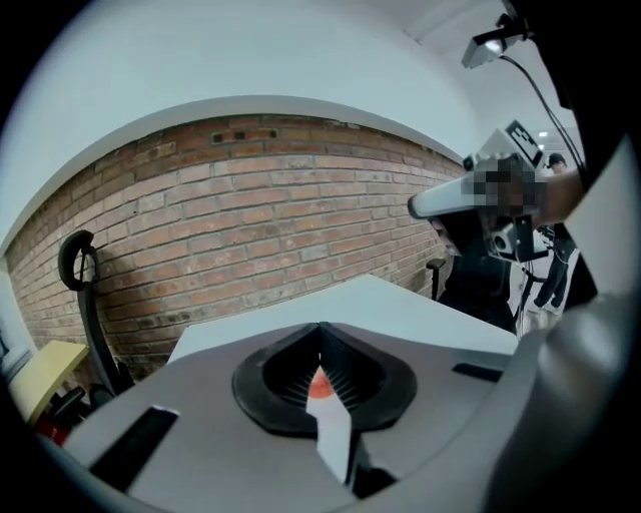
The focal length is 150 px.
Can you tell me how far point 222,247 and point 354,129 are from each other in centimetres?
72.2

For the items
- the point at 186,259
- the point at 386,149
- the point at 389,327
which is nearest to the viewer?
the point at 389,327

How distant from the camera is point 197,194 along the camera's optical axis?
38.4cm

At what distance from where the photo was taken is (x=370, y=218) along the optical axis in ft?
2.134

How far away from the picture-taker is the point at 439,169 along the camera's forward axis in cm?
87.0

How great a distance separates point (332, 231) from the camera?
1.925 feet

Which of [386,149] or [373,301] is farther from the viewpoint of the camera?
[386,149]

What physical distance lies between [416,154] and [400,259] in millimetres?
663

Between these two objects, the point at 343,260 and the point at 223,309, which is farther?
the point at 343,260

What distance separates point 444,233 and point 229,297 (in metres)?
0.583

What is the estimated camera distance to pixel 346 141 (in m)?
0.550

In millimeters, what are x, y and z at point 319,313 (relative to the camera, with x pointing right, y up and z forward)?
(3, -188, 460)

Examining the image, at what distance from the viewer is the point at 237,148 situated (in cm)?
40.6

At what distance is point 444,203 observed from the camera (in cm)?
10.4

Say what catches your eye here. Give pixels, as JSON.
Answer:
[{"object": "apple", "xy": [318, 385]}]

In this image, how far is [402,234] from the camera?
75.4 cm

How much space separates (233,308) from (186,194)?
0.411 meters

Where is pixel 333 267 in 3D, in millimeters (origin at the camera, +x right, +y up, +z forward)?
(57, -53, 610)
